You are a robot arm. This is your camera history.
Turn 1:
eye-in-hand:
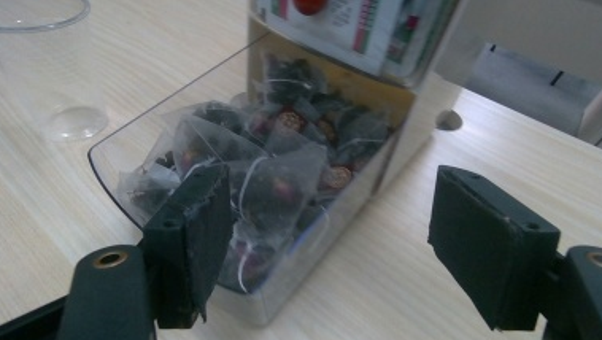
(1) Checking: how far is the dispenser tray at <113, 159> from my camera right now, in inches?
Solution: 7.6 inches
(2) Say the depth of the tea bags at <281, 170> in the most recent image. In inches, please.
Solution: 7.0 inches
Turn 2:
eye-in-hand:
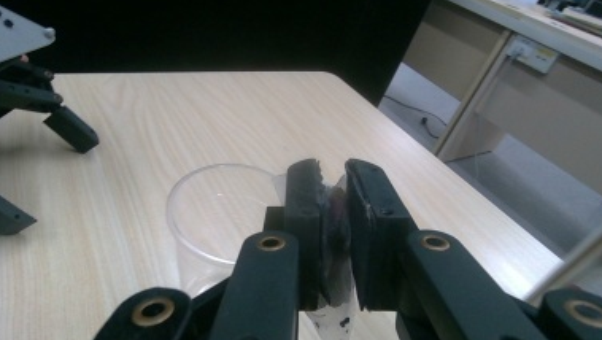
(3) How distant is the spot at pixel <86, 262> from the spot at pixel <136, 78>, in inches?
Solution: 10.5 inches
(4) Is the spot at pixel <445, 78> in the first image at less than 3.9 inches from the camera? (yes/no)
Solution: No
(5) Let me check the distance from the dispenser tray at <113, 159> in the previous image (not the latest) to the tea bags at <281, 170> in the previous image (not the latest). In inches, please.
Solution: 3.8 inches
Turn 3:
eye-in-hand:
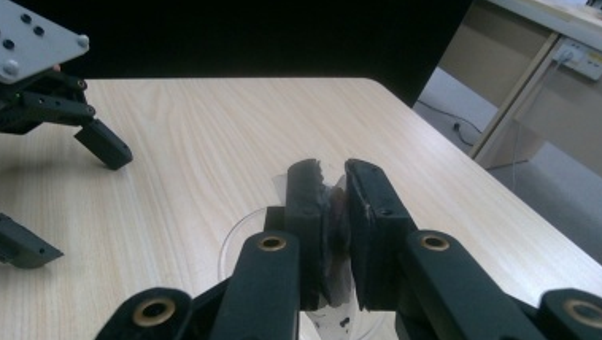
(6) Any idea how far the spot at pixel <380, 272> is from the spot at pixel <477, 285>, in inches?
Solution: 0.9 inches
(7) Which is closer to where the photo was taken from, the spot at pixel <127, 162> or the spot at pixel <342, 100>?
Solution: The spot at pixel <127, 162>
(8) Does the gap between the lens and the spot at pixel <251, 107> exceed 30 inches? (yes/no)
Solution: No
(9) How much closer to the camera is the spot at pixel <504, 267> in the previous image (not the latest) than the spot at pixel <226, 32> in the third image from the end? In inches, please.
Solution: 3.9 inches
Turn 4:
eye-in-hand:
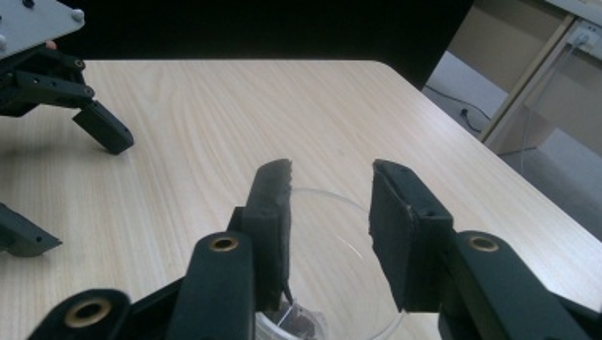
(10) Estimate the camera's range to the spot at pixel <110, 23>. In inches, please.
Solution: 27.2 inches
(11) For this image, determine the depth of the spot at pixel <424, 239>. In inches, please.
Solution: 2.9 inches
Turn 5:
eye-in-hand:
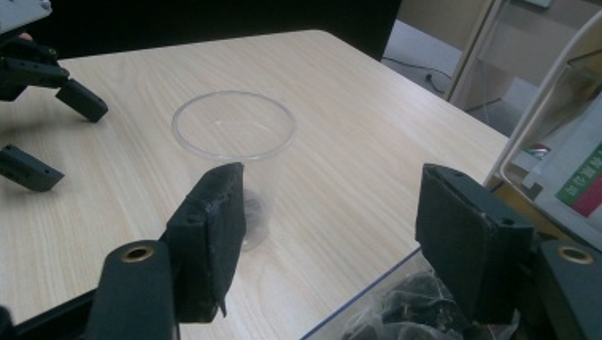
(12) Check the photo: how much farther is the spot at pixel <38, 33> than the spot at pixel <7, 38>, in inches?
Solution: 18.9 inches
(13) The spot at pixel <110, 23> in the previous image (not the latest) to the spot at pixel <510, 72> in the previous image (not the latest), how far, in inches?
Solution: 58.3 inches
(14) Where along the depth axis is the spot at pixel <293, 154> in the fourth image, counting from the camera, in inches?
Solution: 12.6 inches
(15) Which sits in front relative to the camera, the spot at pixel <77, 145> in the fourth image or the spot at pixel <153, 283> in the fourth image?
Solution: The spot at pixel <153, 283> in the fourth image
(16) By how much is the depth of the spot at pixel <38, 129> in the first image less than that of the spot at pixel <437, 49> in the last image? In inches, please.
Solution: 81.1 inches
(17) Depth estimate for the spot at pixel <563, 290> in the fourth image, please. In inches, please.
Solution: 11.0 inches
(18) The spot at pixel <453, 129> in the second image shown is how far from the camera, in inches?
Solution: 64.5 inches
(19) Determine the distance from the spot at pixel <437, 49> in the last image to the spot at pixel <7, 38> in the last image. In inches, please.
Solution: 98.5 inches
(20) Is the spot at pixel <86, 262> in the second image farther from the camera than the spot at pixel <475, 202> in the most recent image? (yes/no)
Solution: Yes
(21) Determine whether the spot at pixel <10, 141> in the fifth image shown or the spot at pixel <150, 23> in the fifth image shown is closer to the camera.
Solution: The spot at pixel <10, 141> in the fifth image shown
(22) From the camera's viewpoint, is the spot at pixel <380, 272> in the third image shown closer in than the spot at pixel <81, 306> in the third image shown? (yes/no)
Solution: Yes
